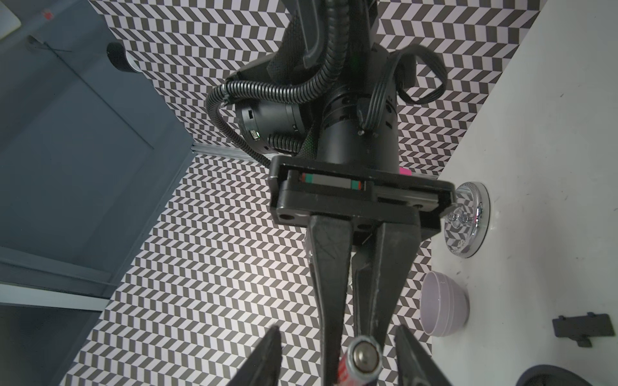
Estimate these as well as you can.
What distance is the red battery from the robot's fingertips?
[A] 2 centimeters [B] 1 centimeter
[A]
